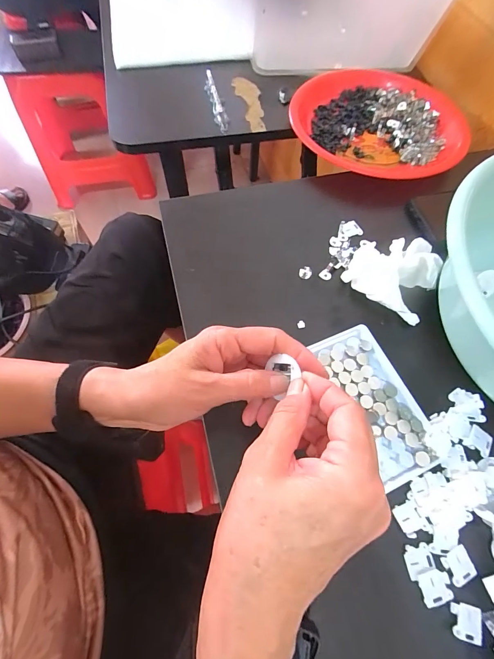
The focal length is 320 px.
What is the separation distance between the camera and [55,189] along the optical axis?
3.939 feet

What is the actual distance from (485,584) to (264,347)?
228 mm

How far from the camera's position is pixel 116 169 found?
3.794 feet

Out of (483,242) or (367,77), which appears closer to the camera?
(483,242)

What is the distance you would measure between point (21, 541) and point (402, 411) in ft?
1.019

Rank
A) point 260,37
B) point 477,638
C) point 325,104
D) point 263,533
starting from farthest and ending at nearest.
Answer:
point 260,37 > point 325,104 > point 477,638 > point 263,533

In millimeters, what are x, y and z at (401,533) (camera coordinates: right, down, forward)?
(116, 154, 237)

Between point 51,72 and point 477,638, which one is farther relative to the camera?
point 51,72

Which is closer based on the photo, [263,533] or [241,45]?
[263,533]

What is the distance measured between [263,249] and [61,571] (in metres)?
0.329

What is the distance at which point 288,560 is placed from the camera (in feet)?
0.440

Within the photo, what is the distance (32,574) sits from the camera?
8.94 inches

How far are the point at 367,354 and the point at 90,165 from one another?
50.04 inches

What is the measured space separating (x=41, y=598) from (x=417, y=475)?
29.3 cm

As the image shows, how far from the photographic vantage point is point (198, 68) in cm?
47.5

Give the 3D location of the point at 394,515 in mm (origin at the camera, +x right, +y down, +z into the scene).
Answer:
(113, 142, 242)

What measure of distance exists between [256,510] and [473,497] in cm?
20.0

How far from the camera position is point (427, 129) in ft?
1.421

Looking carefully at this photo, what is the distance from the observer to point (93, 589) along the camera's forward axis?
265 millimetres

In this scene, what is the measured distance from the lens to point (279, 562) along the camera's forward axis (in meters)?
0.134

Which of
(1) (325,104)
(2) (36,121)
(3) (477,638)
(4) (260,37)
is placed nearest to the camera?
(3) (477,638)

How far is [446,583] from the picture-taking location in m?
0.223

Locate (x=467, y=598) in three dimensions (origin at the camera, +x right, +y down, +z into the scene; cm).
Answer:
(15.5, 18.9, 22.2)
